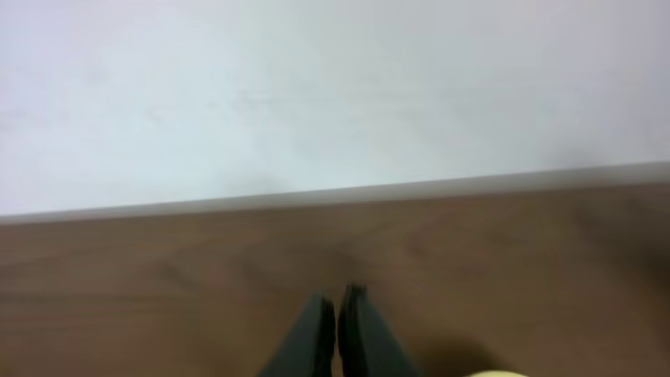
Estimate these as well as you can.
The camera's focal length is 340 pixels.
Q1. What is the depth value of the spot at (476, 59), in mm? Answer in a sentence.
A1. The distance between the lens and the spot at (476, 59) is 360 mm.

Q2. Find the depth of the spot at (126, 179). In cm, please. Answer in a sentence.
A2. In camera coordinates, the spot at (126, 179) has a depth of 42.1 cm.

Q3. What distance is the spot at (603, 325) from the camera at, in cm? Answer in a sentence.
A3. In camera coordinates, the spot at (603, 325) has a depth of 35.6 cm.

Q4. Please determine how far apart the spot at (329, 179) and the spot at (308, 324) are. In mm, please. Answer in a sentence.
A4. The distance of the spot at (329, 179) from the spot at (308, 324) is about 383 mm.

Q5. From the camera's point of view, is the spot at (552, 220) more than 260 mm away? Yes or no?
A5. Yes

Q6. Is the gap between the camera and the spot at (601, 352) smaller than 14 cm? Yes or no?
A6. No

